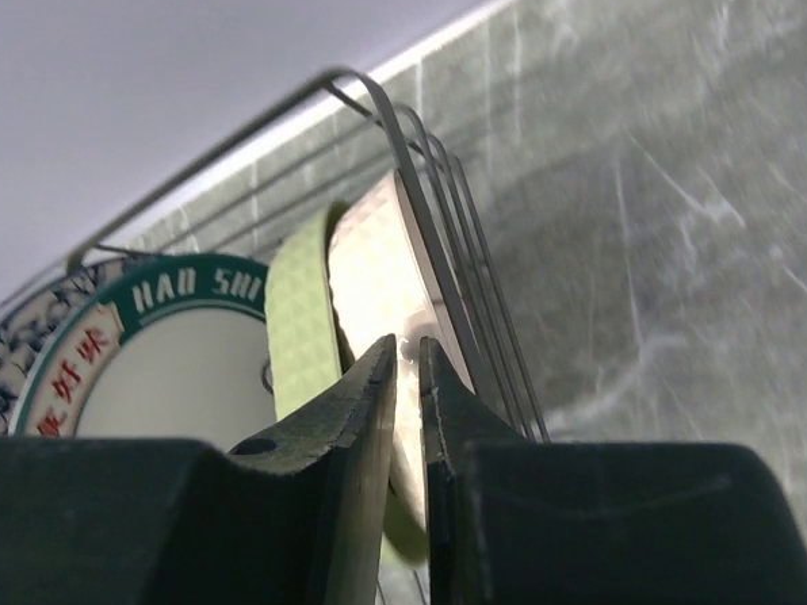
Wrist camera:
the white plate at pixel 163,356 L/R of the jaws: Left.
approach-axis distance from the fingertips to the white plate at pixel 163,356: 5.0 centimetres.
